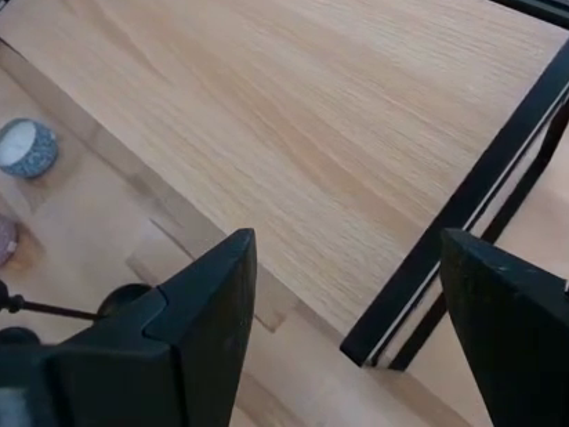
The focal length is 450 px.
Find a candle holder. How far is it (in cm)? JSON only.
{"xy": [24, 149], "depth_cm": 45.8}
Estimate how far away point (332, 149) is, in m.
0.24
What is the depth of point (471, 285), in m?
0.09
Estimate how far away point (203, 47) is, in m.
0.30
